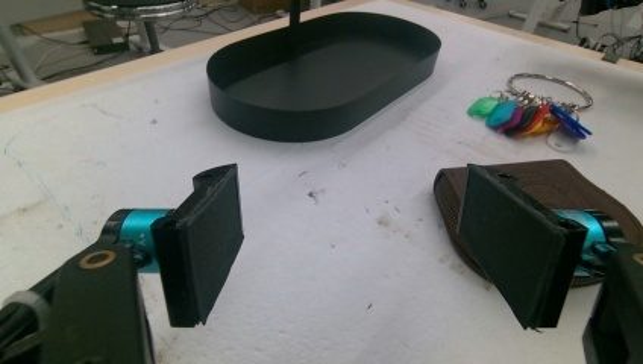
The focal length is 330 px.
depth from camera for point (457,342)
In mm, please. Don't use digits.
one hundred sixty-three millimetres

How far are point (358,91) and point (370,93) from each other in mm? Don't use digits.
sixty-one millimetres

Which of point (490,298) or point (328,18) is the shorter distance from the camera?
point (490,298)

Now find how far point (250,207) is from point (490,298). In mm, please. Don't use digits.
one hundred fifty-two millimetres

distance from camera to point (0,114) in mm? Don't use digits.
two hundred seventy-two millimetres

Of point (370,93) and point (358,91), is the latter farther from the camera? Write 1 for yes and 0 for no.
1

